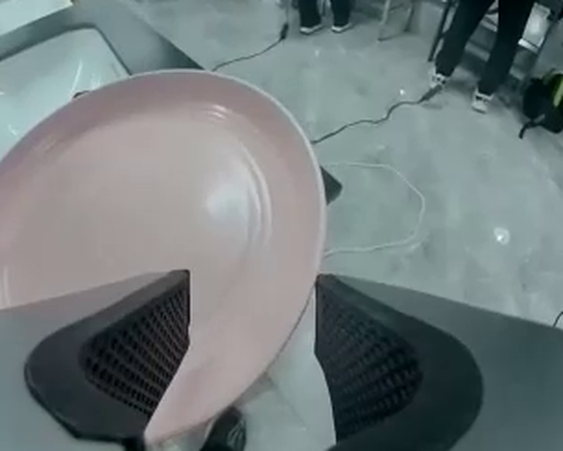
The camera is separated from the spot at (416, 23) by 182 centimeters.
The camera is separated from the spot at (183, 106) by 15 centimeters.
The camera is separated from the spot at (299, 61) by 161 centimeters.
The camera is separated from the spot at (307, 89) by 147 centimeters.
